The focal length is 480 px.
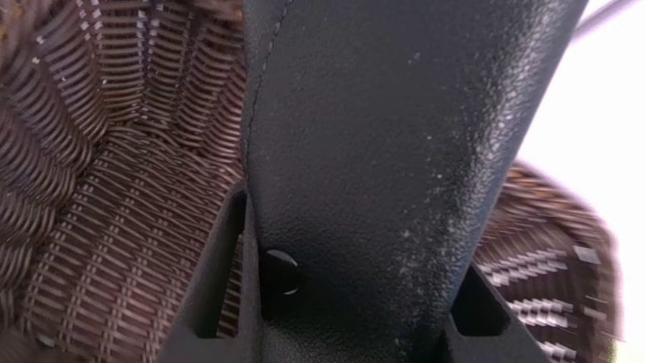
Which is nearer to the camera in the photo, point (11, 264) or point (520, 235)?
point (11, 264)

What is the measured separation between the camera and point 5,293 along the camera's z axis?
0.658ft

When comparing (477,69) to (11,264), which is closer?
(477,69)

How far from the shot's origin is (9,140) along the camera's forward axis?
0.179m

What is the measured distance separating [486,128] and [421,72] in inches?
0.46

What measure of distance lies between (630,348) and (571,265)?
0.658 ft

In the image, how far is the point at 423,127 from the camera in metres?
0.069

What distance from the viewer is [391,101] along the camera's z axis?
0.227 ft

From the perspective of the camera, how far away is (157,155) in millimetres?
265

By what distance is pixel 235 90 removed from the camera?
24.7cm

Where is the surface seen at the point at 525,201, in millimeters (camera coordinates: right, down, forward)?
(101, 11, 246)

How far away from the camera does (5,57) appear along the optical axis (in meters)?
0.166

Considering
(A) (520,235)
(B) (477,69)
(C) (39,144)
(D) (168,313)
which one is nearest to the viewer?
(B) (477,69)

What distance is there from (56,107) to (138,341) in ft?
0.393

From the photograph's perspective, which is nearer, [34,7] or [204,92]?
[34,7]

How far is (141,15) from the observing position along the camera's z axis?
0.215m

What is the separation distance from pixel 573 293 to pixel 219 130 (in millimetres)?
204

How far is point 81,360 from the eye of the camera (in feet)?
0.710

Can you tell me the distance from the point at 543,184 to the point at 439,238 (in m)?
0.188

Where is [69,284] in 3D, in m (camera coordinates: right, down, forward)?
(-0.125, 0.051, 0.224)

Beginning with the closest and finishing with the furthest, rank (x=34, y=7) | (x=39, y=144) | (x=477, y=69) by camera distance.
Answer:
1. (x=477, y=69)
2. (x=34, y=7)
3. (x=39, y=144)

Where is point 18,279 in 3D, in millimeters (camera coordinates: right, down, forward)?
(-141, 45, 208)

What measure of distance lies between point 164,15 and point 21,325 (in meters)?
0.158
